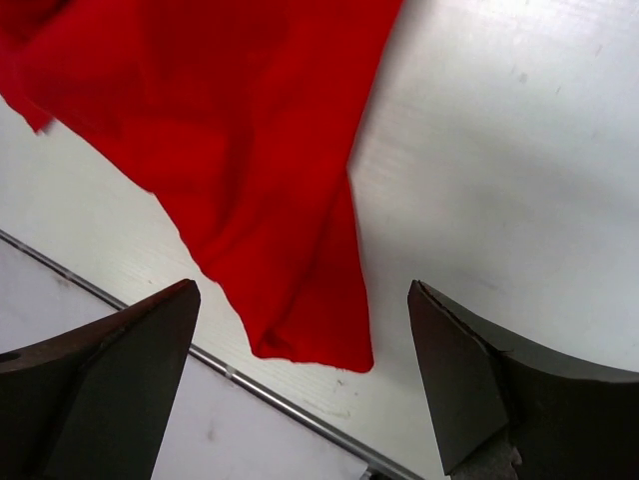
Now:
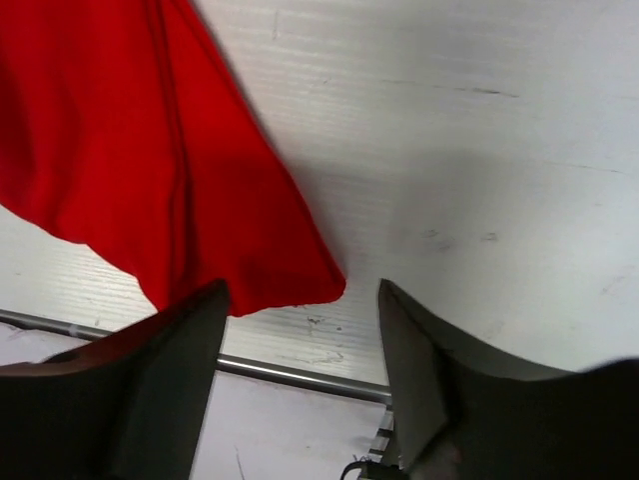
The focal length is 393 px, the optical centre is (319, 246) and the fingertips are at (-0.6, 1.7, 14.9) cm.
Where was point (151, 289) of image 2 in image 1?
[252, 337]
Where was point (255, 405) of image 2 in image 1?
[268, 433]
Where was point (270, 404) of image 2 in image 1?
[281, 436]
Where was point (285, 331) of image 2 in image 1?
[317, 384]
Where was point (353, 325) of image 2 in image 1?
[367, 394]
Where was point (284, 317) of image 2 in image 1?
[322, 373]
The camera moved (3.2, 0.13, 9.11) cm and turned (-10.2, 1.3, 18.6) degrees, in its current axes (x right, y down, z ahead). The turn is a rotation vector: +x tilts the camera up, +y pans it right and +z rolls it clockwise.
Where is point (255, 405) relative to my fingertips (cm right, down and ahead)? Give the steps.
In image 1: (268, 433)
Lens distortion: small
Without the rotation = (268, 433) rotated by (10.2, -1.3, -18.6) degrees = (310, 362)
Parallax in x = 310 - 255 = 55 px
Pixels from centre = 310 - 319 = -9 px
Depth = (focal length * move right - pixels from centre * move ahead) / parallax = (393 * 3.2 - (-9) * 9.11) / 55 = (1257.6 - (-81.99)) / 55 = 1339.59 / 55 = 24.4 cm
Right of the camera ≈ -4.1 cm
Down from the camera ≈ 10.0 cm
From the fingertips = (right, down, depth) - fingertips = (-4.1, 10.0, 24.4) - (-0.6, 1.7, 14.9) = (-3.5, 8.3, 9.5) cm
If I closed now, would that point be between the fingertips? no
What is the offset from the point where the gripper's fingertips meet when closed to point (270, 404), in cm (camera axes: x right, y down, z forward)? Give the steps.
In image 1: (281, 436)
Lens distortion: small
Without the rotation = (281, 436) rotated by (10.2, -1.3, -18.6) degrees = (323, 360)
Parallax in x = 323 - 270 = 53 px
Pixels from centre = 323 - 319 = 4 px
Depth = (focal length * move right - pixels from centre * move ahead) / parallax = (393 * 3.2 - 4 * 9.11) / 53 = (1257.6 - 36.44) / 53 = 1221.16 / 53 = 23.0 cm
Right of the camera = (x - centre x) * depth / focal length = (270 - 319) * 23.0 / 393 = -2.9 cm
Down from the camera = (y - centre y) * depth / focal length = (404 - 246) * 23.0 / 393 = 9.2 cm
From the fingertips = (right, down, depth) - fingertips = (-2.9, 9.2, 23.0) - (-0.6, 1.7, 14.9) = (-2.3, 7.5, 8.1) cm
If I closed now, would that point be between the fingertips? no
